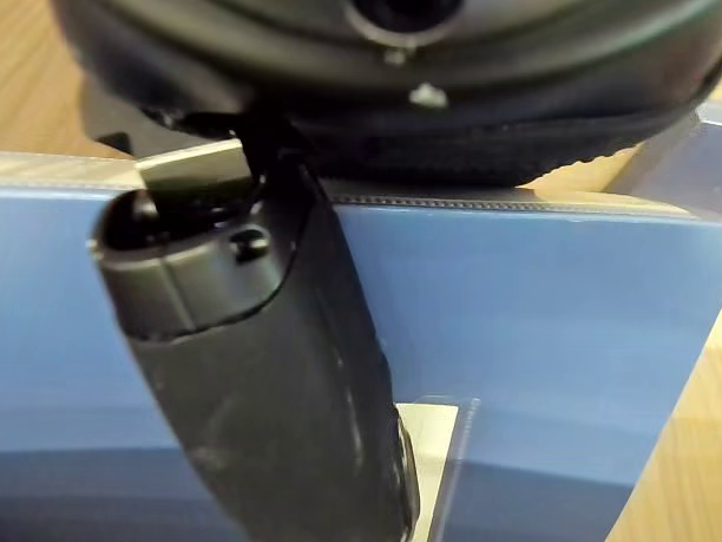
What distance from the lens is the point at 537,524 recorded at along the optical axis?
113mm

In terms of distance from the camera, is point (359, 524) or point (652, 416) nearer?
point (359, 524)

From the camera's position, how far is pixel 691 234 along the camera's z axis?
7.4 centimetres

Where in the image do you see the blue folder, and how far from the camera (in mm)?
(556,330), 82 mm

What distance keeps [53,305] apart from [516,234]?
100 millimetres

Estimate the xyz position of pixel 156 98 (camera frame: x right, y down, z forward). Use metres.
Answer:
(-0.028, -0.024, 0.051)

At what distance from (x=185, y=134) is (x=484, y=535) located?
0.140 metres

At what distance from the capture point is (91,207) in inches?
2.79

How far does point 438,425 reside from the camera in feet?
0.306

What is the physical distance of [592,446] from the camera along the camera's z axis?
0.326 feet

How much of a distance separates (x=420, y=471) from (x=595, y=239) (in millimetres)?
76

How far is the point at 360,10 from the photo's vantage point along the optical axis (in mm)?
37

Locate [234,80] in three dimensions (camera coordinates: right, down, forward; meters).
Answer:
(-0.016, -0.024, 0.047)

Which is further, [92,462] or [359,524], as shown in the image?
[92,462]

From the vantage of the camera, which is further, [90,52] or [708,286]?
[708,286]

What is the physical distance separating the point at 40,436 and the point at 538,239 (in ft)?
0.435

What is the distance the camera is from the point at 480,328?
0.082 metres

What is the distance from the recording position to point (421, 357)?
0.084 meters
